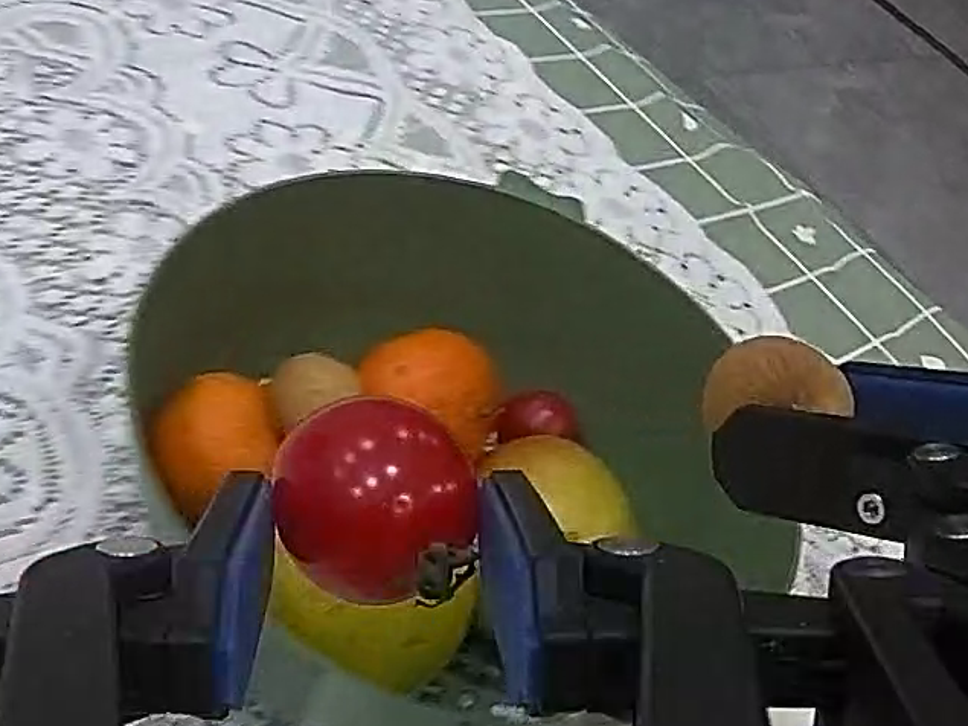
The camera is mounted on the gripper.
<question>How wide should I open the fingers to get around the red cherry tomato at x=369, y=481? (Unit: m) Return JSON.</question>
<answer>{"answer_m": 0.027}</answer>
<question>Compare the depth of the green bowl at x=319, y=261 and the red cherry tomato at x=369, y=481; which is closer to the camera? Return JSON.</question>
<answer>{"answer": "red cherry tomato"}</answer>
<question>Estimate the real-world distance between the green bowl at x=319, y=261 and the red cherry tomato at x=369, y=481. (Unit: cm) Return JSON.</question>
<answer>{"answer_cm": 22.3}</answer>
